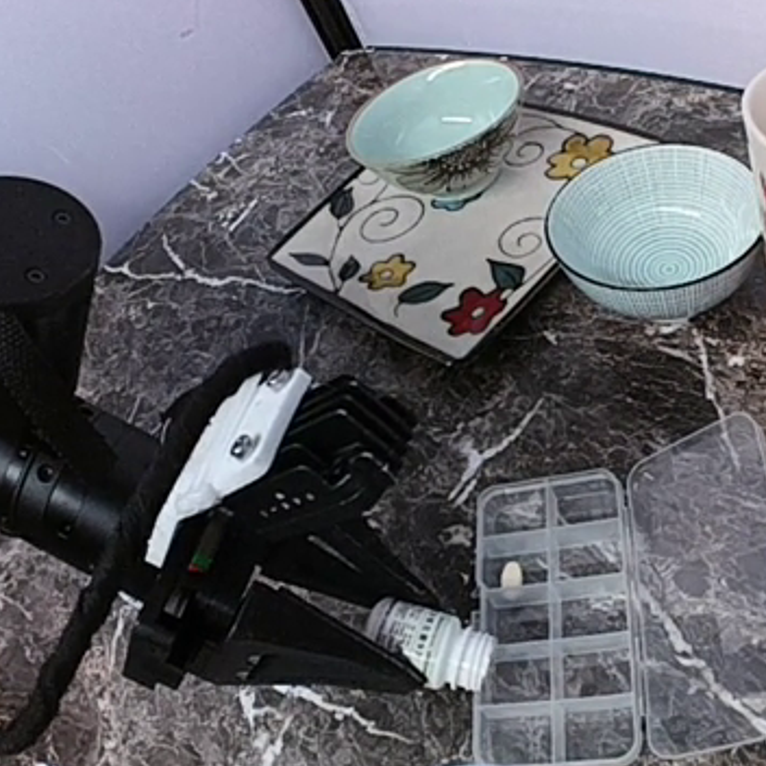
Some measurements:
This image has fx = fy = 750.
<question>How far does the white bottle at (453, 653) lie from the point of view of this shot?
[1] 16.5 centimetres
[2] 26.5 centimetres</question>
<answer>2</answer>
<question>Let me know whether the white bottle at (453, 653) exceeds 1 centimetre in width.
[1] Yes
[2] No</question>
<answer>1</answer>
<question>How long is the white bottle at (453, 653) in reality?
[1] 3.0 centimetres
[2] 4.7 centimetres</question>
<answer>2</answer>
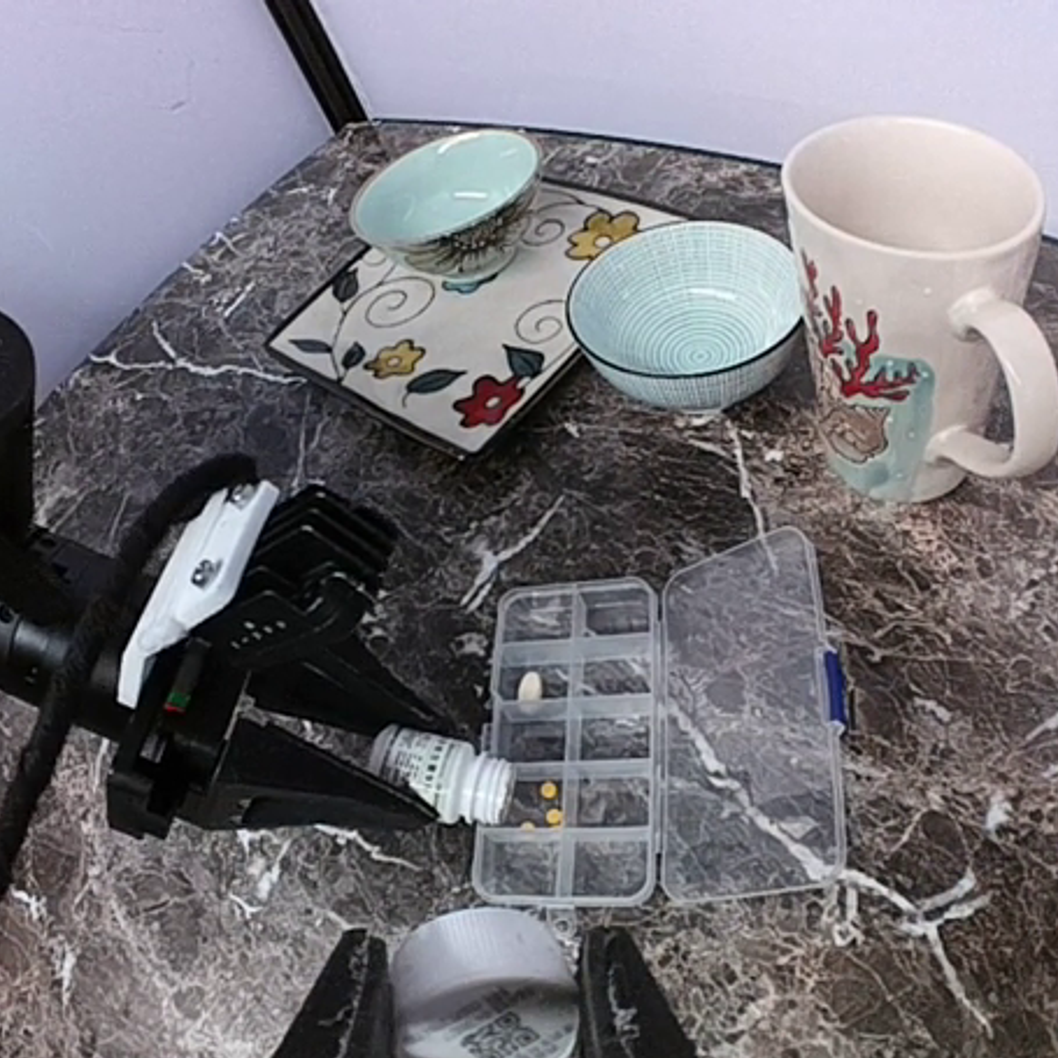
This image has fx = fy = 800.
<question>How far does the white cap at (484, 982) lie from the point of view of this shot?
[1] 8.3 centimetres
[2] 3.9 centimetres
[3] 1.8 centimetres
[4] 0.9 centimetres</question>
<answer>1</answer>
